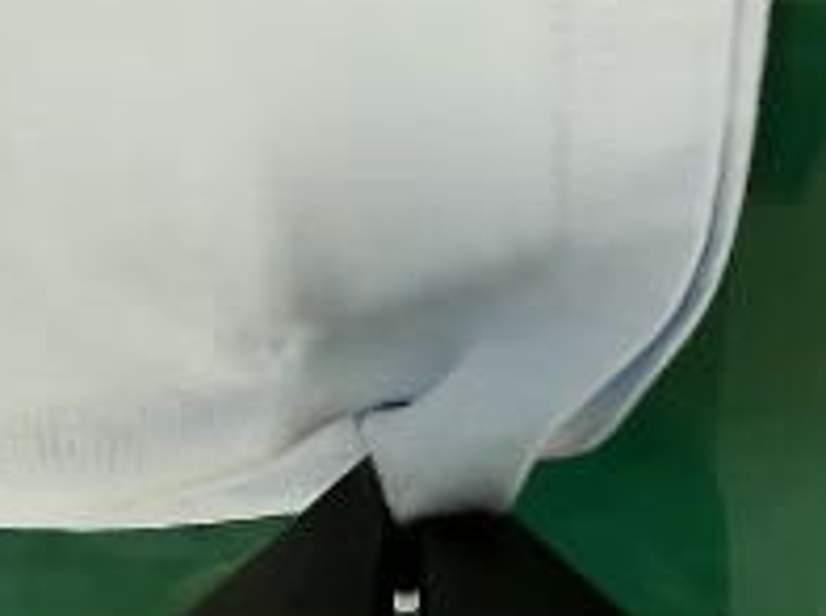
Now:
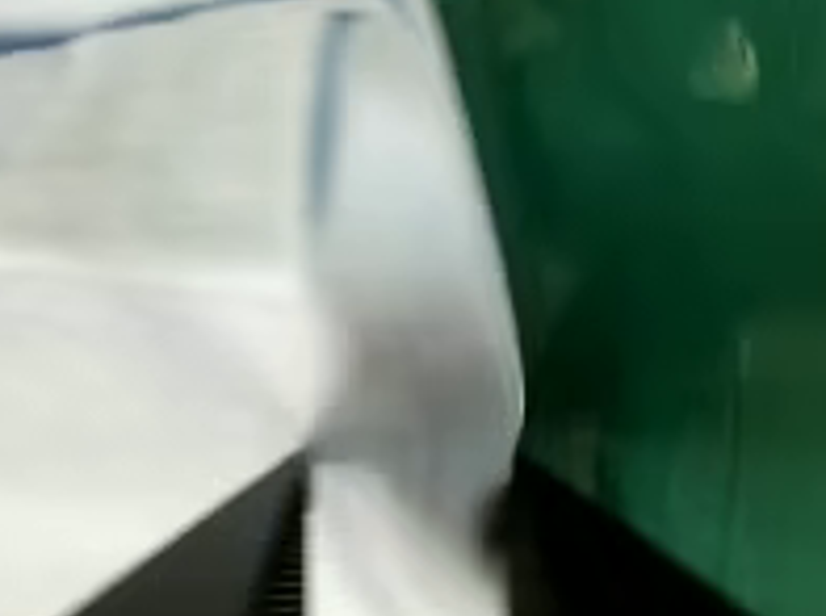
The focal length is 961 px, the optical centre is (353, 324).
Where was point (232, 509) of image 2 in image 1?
on the gripper
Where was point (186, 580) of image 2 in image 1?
on the gripper
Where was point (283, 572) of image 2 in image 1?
on the gripper
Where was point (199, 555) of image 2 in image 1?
on the gripper
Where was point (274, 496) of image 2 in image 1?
on the gripper
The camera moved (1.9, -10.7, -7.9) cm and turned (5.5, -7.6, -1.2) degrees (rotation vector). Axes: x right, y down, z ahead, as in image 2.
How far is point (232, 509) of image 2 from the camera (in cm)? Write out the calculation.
Same point in image 1: it moves with the camera, so can't triangulate
Depth ≈ 13.7 cm
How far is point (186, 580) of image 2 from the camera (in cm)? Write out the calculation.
Same point in image 1: it moves with the camera, so can't triangulate
Depth ≈ 11.4 cm
